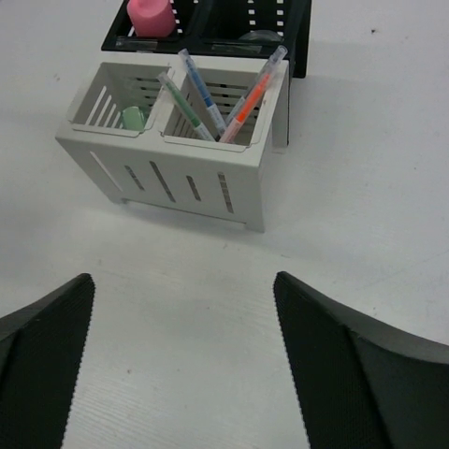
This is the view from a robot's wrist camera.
Q1. Is the organizer @ (157,166) found on the right side of the jaws from the camera's view? Write 1 for yes and 0 for no.
A1. 0

Q2. How far does the arm still need to advance before the fingertips are even with the green pen @ (170,86)?
A2. 20.3 cm

Q3. how far in front of the tool tip is the blue pen @ (191,67), along the approach
A3. 22.9 cm

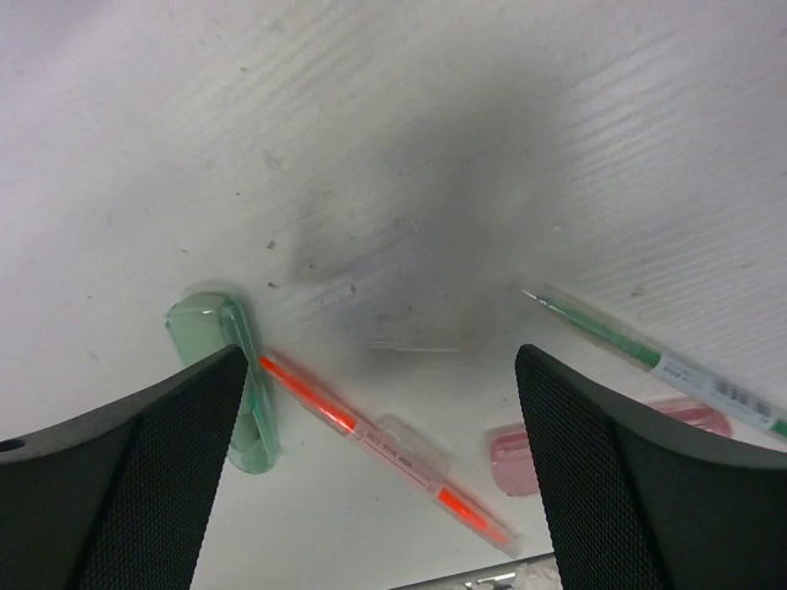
Q4. Is the green marker found on the right side of the jaws from the camera's view? Write 1 for yes and 0 for no.
A4. 1

Q5. How far does the arm still need to advance before the fingertips are even with the orange pen?
A5. 0.5 cm

Q6. how far in front of the tool tip is the green marker, along the approach
A6. 0.8 cm

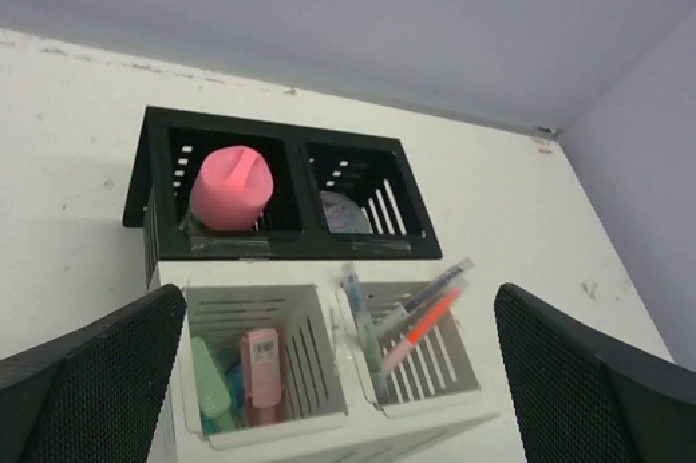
Q7. Is the organizer @ (367,167) found on the right side of the jaws from the camera's view? Write 1 for yes and 0 for no.
A7. 1

Q8. How far does the arm still need to advance before the fingertips are even with the pink marker @ (260,344)?
A8. 8.5 cm

Q9. how far in front of the tool tip is the organizer @ (367,167), along the approach
A9. 23.0 cm

